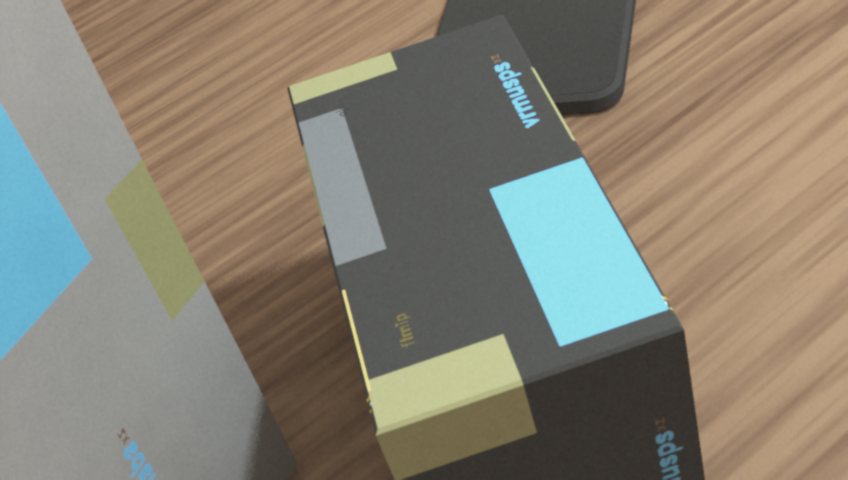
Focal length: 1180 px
How far apart are the spot at (229, 351) and the box at (490, 274) in real space, point to point? Use inches.

~3 in

Is distance camera to the box at (490, 274) smaller than 20 in? Answer yes or no.

yes

How far away does the spot at (66, 340) sit from the point where this was shot? Use inches.

~9 in

